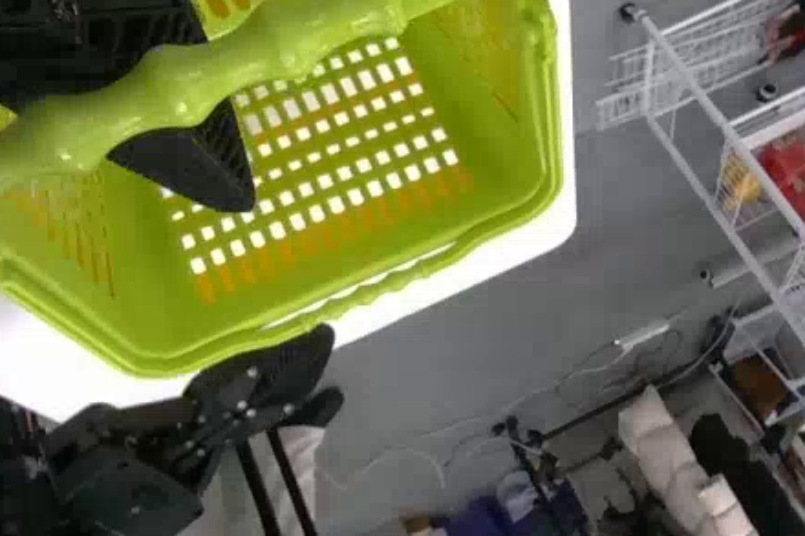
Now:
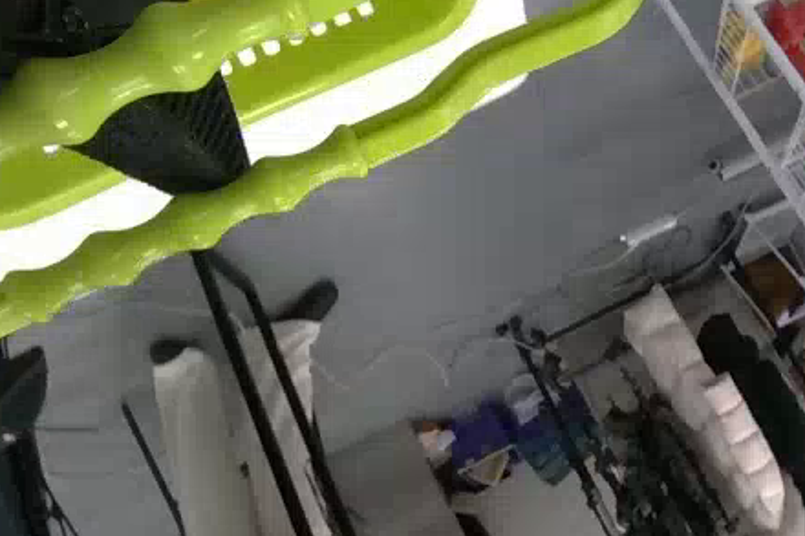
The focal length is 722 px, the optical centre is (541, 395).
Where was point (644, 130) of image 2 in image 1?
[640, 245]
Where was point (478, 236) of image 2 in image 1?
[480, 343]
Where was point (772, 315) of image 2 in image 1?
[760, 414]
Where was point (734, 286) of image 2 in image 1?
[721, 385]
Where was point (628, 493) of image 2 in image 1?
out of view
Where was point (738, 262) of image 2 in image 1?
[725, 362]
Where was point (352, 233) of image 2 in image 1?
[361, 341]
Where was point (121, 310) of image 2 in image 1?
hidden
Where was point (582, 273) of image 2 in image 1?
[577, 375]
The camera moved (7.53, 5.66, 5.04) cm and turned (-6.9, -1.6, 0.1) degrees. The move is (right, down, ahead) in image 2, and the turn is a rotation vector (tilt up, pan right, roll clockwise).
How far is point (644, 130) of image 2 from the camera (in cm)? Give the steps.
In image 1: (640, 245)
Lens distortion: small
Without the rotation = (640, 245) rotated by (6.9, 1.6, -0.1) degrees = (664, 150)
Disparity in x = 664 − 644 = 20 px
Pixels from centre = 664 − 541 = 123 px
Depth = (focal length × move right − pixels from centre × move ahead) ÷ disparity = (722 × 7.53 − 123 × 5.04) ÷ 20 = (5436.66 − 619.92) ÷ 20 = 4816.74 ÷ 20 = 240.8 cm
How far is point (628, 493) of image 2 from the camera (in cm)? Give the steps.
In image 1: out of view, so can't triangulate
Estimated depth ≈ 310.3 cm
